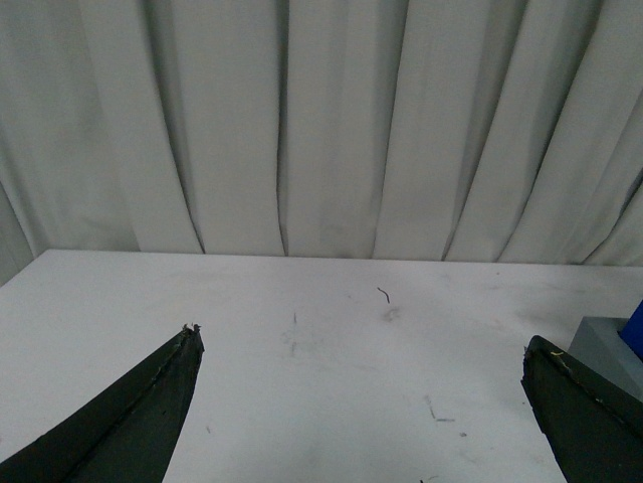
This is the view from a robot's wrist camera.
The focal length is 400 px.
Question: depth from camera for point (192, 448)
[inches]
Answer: about 13.6 in

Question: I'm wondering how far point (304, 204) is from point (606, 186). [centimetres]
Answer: about 40.0 cm

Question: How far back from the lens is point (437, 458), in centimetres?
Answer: about 34.7 cm

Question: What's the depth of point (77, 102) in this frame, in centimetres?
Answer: about 47.6 cm

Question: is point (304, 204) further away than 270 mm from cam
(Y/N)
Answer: Y

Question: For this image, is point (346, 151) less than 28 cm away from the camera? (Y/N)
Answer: N

